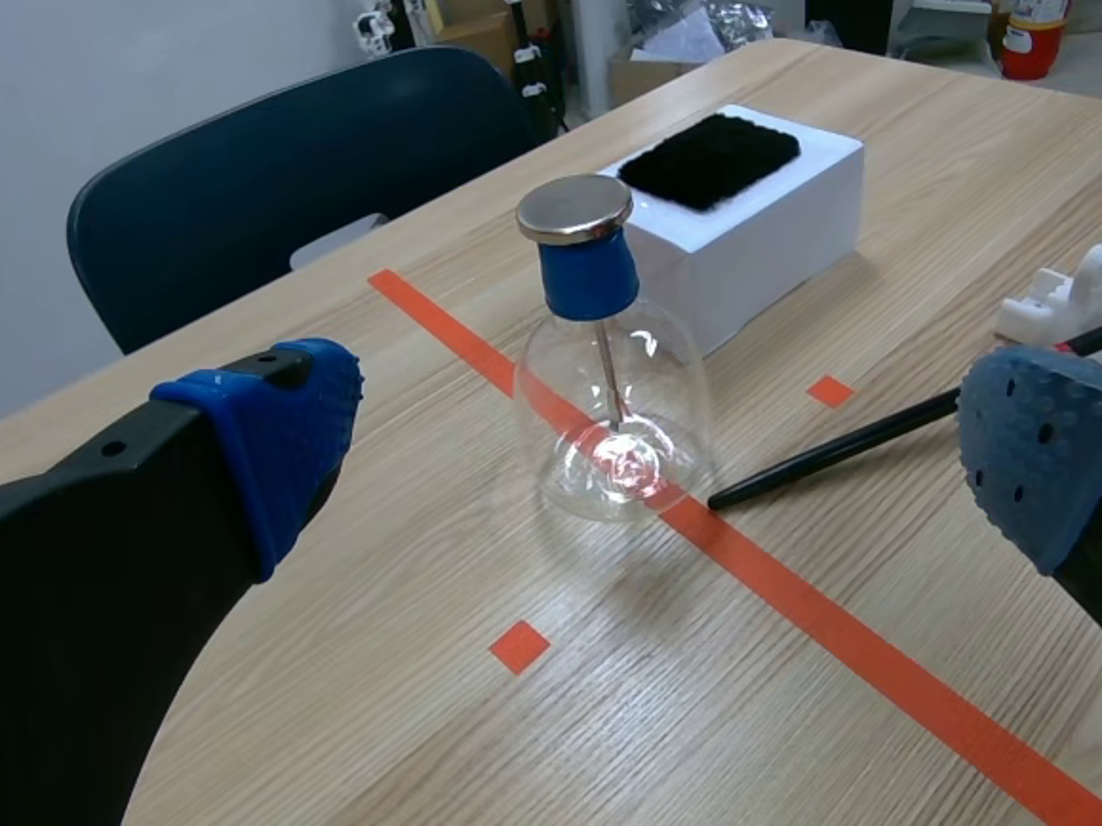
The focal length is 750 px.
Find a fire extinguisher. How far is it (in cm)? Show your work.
Location: (1049, 6)
Edge pixels: (1012, 4), (1066, 18)
Span in pixels = √((1066 − 1012)² + (18 − 4)²) = 56 px
Physical span ≈ 16.5 cm
Distance = focal length × physical span ÷ span in pixels = 750 × 16.5 ÷ 56 = 221.0 cm
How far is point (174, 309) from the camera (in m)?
0.635
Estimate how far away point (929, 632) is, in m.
0.306
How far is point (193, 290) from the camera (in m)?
0.647
